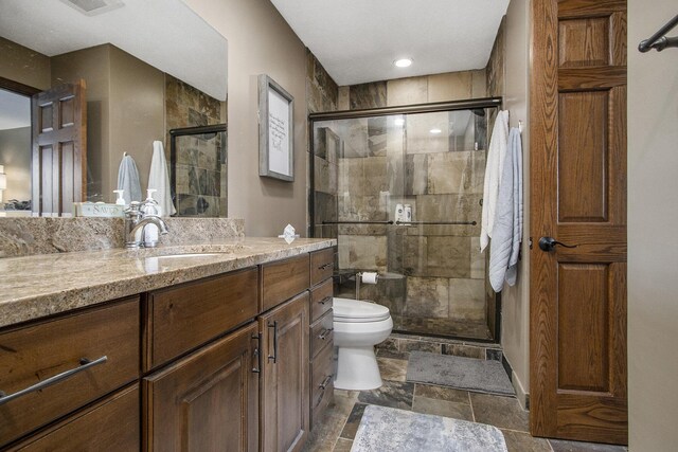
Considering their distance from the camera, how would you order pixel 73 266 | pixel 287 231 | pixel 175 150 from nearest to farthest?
1. pixel 73 266
2. pixel 175 150
3. pixel 287 231

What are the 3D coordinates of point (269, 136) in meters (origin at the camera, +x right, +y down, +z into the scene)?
(-0.44, -0.58, 2.15)

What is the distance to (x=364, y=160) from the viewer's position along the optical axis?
3.38 metres

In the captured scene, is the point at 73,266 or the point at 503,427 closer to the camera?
the point at 73,266

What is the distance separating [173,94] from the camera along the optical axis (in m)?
1.46

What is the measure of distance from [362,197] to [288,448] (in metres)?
2.42

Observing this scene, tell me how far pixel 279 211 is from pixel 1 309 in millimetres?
1986

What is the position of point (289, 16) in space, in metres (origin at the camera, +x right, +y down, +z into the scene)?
(-0.35, -1.48, 2.38)

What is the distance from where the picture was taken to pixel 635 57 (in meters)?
0.89

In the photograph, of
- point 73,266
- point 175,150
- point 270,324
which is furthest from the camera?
point 175,150

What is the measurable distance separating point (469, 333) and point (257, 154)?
219 cm

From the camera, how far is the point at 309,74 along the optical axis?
9.46ft

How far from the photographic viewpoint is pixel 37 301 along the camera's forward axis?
1.55ft

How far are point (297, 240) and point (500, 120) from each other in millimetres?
1573

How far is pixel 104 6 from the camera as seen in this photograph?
1.14m

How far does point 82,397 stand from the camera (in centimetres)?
54

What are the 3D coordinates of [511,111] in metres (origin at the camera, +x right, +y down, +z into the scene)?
(1.12, -0.75, 2.20)

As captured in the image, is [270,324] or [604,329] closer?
[270,324]

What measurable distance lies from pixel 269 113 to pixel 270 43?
19.8 inches

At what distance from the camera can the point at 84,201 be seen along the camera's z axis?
1101 mm

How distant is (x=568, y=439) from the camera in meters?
1.63

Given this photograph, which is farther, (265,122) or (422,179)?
(422,179)

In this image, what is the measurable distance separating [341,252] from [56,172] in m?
2.51
